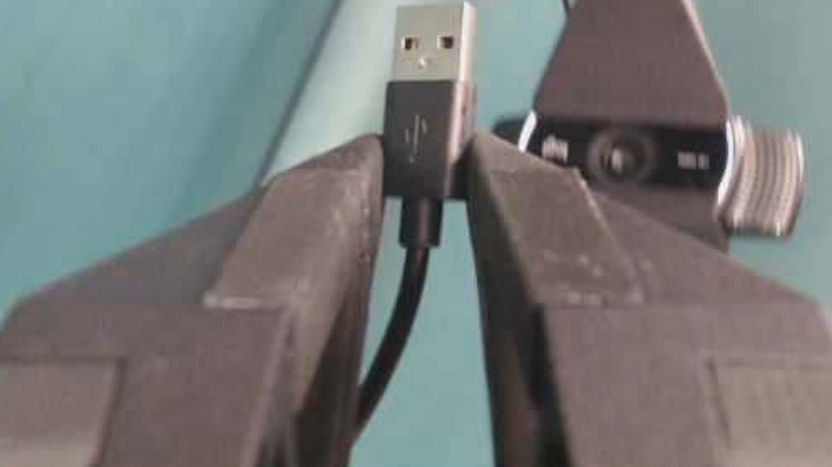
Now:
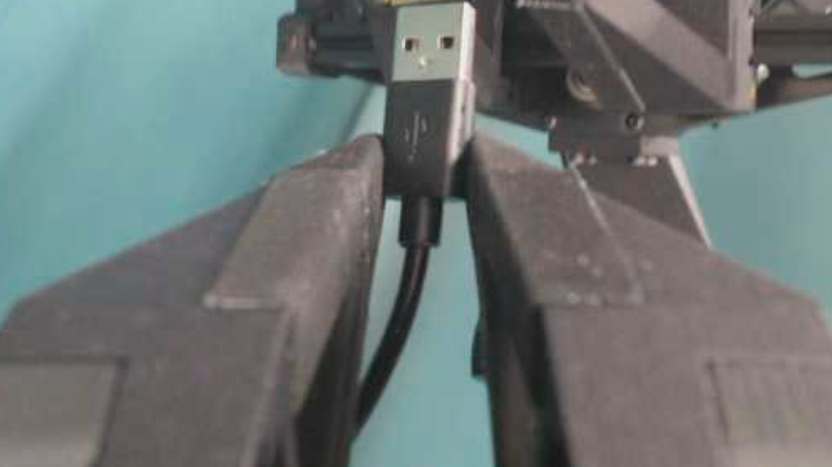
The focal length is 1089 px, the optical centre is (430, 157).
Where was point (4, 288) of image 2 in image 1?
out of view
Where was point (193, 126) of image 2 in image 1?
[165, 17]
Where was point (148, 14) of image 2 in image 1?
out of view
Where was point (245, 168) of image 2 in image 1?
[222, 61]
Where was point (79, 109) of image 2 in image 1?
out of view
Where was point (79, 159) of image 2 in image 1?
[47, 50]
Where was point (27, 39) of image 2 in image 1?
out of view
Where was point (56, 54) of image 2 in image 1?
out of view
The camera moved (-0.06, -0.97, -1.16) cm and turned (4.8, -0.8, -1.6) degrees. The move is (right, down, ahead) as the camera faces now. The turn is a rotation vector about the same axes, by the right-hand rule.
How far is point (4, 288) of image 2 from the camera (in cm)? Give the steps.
Same point in image 1: out of view, so can't triangulate
Depth by eye ≈ 37.0 cm
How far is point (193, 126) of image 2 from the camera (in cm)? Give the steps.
Same point in image 1: (165, 17)
Lens distortion: small
Corrected for the turn = (165, 17) rotated by (-4.8, 0.8, 1.6) degrees = (186, 102)
Shift in y = 102 − 126 = -24 px
Pixels from centre = 102 − 157 = -55 px
Depth = (focal length × move down − pixels from centre × move ahead) / shift = (1089 × (-0.97) − (-55) × (-1.16)) / (-24) = (-1056.33 − 63.8) / (-24) = -1120.13 / (-24) = 46.7 cm
